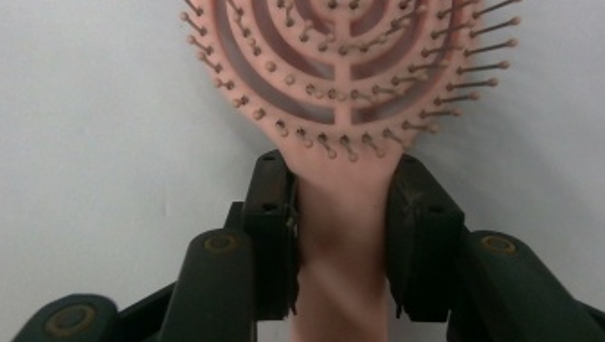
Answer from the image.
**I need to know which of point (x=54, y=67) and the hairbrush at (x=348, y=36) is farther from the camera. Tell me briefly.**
Of the pair point (x=54, y=67) and the hairbrush at (x=348, y=36), the one farther out is point (x=54, y=67).

